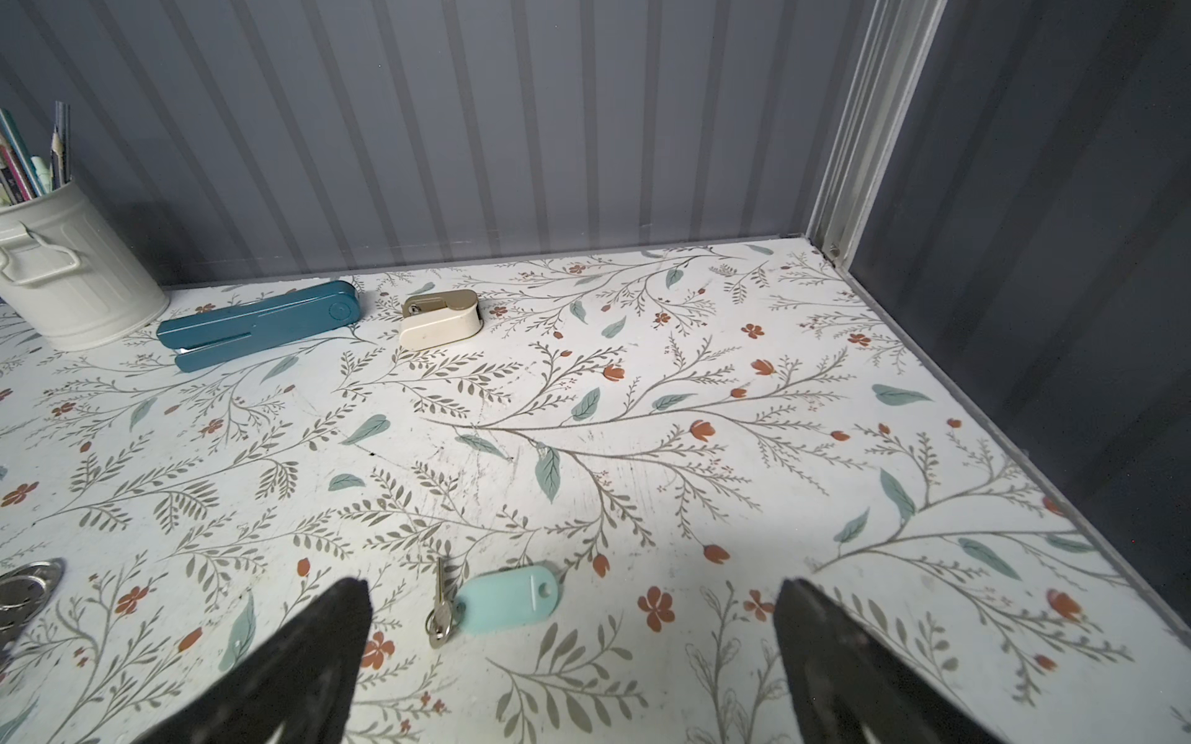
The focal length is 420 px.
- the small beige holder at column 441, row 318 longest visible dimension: 6.2cm.
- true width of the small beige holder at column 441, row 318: 4.4cm.
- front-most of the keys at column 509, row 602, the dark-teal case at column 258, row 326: The keys.
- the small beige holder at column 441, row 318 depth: 33.1cm.
